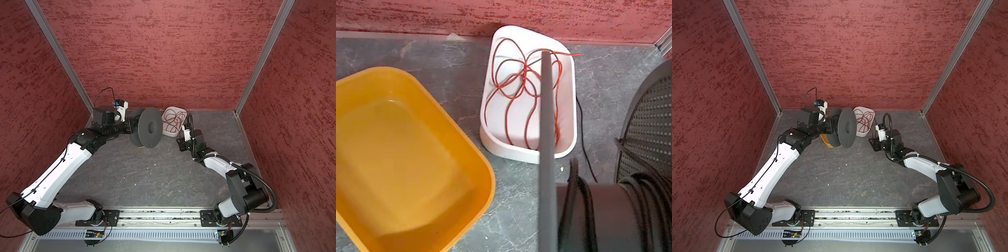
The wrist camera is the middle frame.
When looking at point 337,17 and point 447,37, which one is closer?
point 337,17

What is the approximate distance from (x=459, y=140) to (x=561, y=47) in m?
0.28

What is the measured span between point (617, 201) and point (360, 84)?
1.293 feet

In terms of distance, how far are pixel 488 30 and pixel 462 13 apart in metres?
0.07

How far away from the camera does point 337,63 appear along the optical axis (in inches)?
18.62

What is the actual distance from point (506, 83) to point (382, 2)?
0.24 meters

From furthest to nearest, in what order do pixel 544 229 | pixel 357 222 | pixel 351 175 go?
pixel 351 175
pixel 357 222
pixel 544 229

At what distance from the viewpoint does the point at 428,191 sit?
41.6 cm

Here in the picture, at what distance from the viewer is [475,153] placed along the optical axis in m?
0.40

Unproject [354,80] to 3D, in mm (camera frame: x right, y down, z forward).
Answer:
(-195, -58, 399)

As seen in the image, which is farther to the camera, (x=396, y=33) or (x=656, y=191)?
(x=396, y=33)

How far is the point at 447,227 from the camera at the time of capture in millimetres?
390

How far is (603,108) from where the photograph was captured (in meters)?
0.58

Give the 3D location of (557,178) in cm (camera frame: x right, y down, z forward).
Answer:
(9.8, 8.6, 48.0)

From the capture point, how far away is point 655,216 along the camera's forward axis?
10.4cm

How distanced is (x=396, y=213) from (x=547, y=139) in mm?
355

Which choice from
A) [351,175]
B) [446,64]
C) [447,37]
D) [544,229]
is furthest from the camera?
[447,37]

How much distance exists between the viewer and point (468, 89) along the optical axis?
1.680ft

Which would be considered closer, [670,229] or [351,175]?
[670,229]

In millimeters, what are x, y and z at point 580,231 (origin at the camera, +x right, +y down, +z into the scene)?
(30, 37, 102)

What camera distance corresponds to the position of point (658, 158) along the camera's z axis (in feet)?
0.44

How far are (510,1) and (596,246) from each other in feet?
1.68

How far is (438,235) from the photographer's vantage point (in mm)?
383
